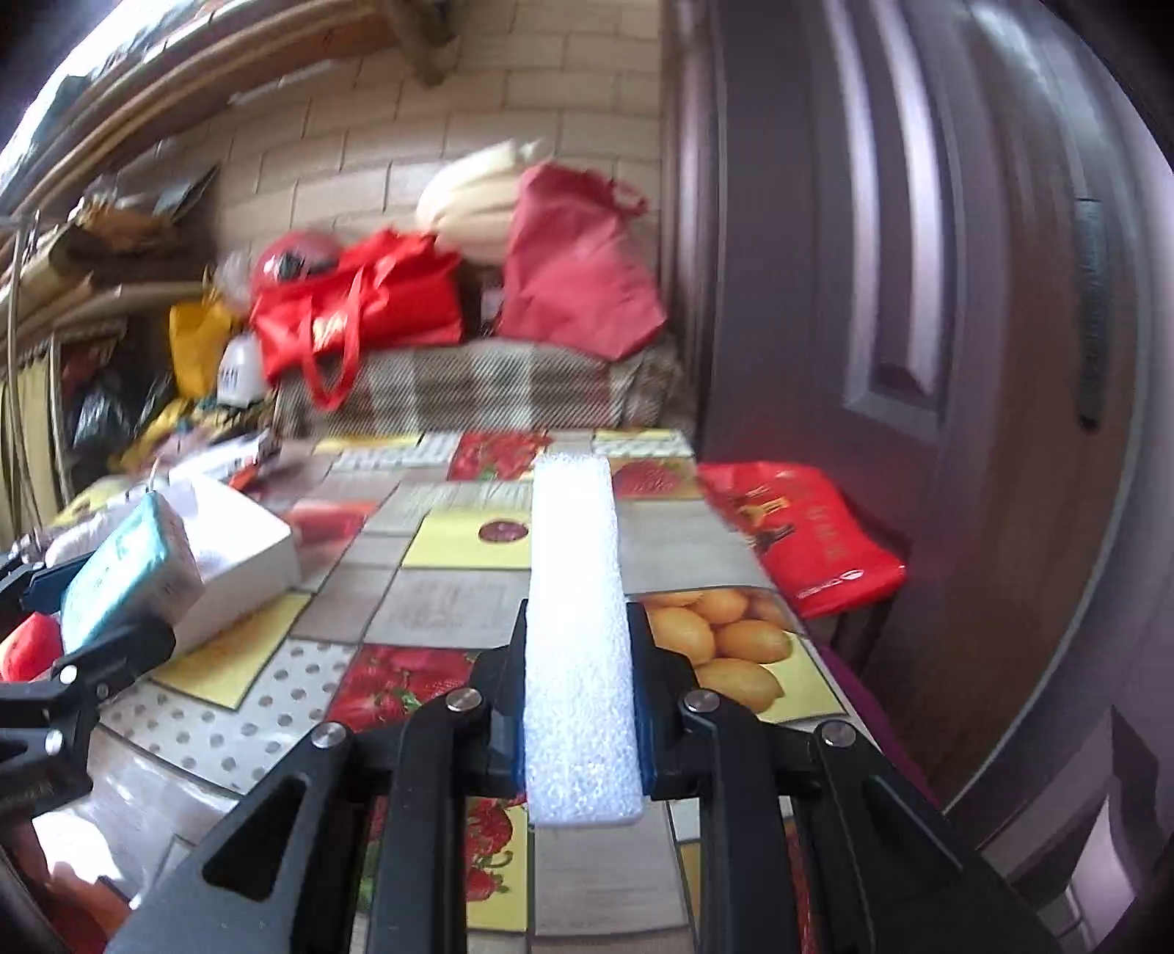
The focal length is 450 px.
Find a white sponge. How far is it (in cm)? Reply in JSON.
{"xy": [580, 710], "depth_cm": 8.0}
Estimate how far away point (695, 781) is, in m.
0.065
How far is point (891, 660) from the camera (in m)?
0.443
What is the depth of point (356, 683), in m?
0.203
